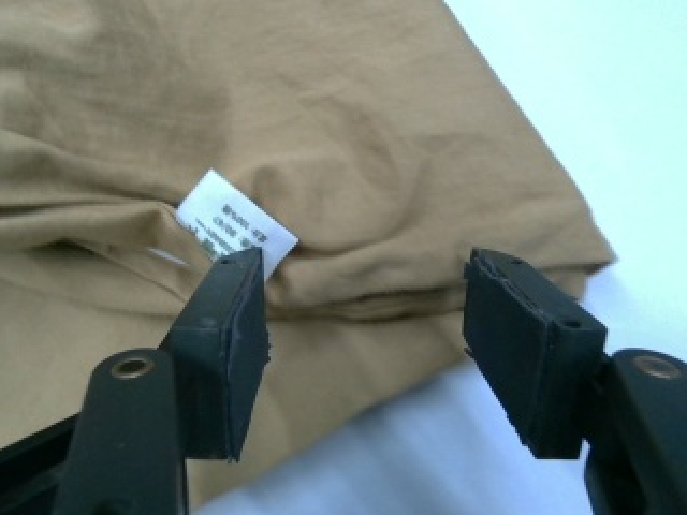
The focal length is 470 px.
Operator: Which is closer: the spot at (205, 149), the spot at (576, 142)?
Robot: The spot at (205, 149).
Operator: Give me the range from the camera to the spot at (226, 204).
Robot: 4 inches.
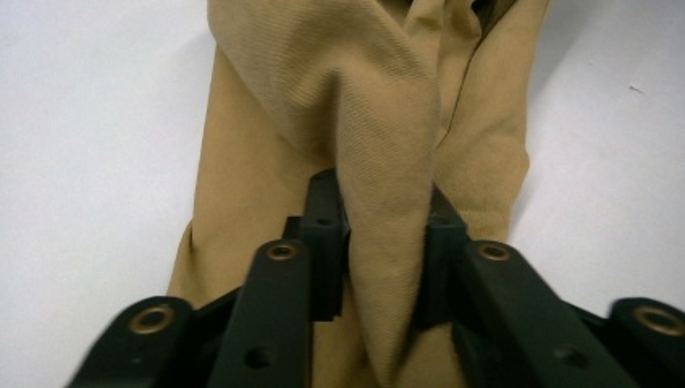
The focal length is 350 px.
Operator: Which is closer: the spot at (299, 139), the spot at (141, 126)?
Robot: The spot at (299, 139).
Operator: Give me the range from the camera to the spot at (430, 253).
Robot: 3 inches.
